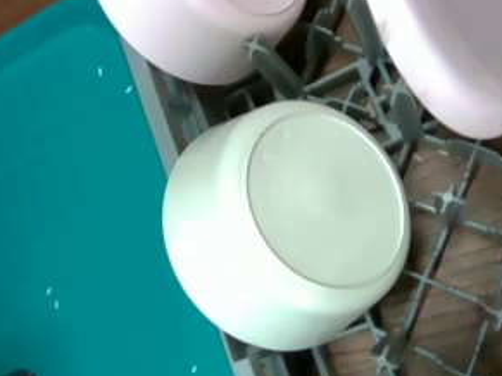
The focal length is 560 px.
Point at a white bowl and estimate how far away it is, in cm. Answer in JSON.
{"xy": [285, 226], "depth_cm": 22.5}
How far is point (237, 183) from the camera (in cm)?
22.4
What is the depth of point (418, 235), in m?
0.322
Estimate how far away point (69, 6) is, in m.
0.408
